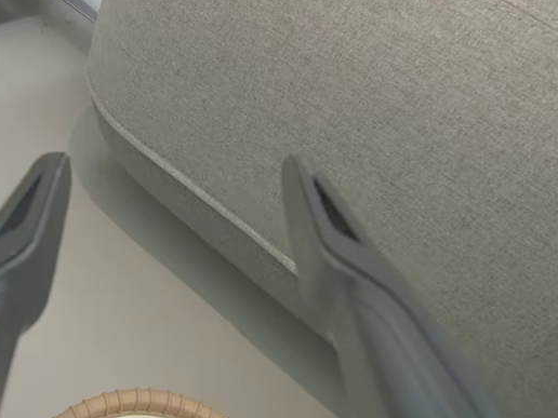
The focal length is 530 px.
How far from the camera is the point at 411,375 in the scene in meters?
0.073

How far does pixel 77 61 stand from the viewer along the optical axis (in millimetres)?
605

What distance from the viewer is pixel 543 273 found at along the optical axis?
1.029ft

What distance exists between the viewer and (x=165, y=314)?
0.453m

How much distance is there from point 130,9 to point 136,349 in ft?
0.872

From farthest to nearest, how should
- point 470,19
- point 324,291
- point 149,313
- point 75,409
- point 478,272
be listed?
point 149,313 > point 478,272 > point 470,19 > point 75,409 > point 324,291

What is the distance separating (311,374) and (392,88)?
278 mm

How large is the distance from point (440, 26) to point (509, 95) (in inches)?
1.91

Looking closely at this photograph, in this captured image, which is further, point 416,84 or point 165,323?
point 165,323

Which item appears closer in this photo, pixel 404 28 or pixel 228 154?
pixel 404 28

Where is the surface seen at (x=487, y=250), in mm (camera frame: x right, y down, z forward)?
(111, 21, 319)

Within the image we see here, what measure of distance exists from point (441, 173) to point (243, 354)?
24.2 centimetres

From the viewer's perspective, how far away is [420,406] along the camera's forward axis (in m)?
0.070

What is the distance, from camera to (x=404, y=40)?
0.291 meters

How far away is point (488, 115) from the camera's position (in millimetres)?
290

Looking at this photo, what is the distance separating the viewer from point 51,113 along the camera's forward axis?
537 mm

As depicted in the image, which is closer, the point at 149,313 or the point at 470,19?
the point at 470,19

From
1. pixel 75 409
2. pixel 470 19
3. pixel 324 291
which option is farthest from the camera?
pixel 470 19

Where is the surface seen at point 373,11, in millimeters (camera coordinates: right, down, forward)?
(52, -108, 291)

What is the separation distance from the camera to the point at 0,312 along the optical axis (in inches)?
2.68

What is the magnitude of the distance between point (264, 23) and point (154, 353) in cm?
27.3

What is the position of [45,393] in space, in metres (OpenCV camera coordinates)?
(-0.165, 0.135, 0.367)
